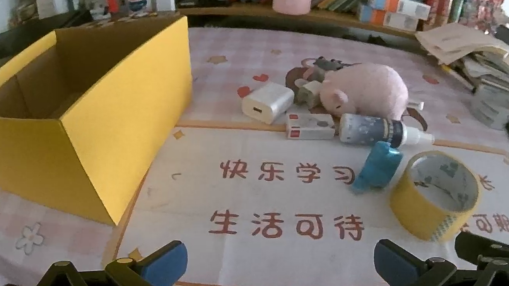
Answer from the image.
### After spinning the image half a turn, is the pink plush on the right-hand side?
no

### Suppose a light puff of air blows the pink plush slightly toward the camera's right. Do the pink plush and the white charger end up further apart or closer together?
further apart

